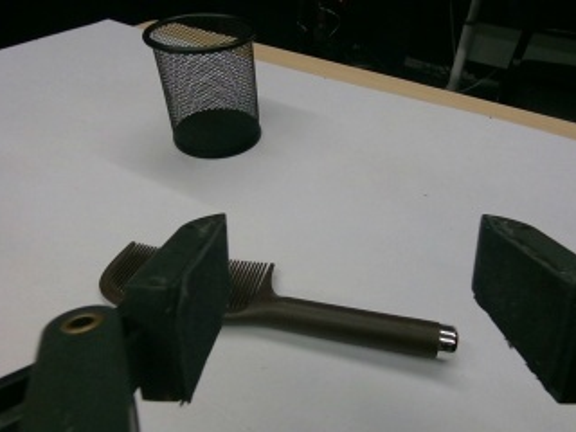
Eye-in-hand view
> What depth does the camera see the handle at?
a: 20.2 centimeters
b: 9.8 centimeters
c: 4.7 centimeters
a
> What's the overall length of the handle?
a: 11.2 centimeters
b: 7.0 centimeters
a
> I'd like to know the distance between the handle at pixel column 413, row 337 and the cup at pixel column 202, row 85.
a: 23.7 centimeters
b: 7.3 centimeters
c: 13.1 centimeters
a
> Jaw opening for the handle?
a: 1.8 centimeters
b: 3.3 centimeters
a
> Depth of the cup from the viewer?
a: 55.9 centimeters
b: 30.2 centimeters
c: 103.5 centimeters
b
